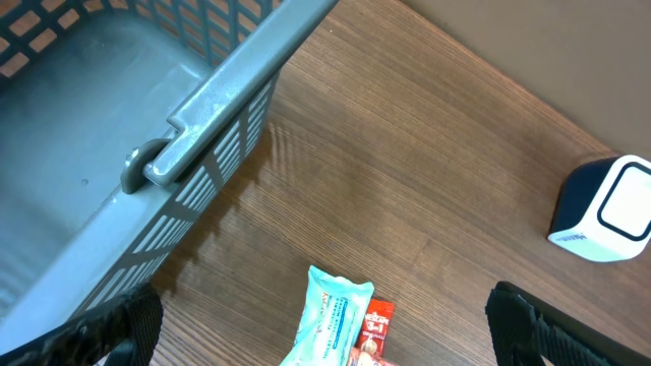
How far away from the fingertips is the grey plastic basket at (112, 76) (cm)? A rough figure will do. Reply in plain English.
Measured from the fingertips, the grey plastic basket at (112, 76) is 39 cm away.

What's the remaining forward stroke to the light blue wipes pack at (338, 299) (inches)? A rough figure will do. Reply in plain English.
Projected onto the approach axis, the distance from the fingertips to the light blue wipes pack at (338, 299) comes to 8 in.

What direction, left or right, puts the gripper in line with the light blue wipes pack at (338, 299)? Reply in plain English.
To bring the tool in line with the light blue wipes pack at (338, 299), nudge it right.

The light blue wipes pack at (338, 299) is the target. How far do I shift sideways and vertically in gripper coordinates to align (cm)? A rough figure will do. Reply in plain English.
Aligning the claw with the light blue wipes pack at (338, 299) in the gripper's frame takes 1 cm right and 21 cm down.

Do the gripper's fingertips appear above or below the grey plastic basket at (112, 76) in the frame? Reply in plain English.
In the frame, the gripper's fingertips are below the grey plastic basket at (112, 76).

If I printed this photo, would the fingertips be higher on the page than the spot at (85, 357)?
Yes.

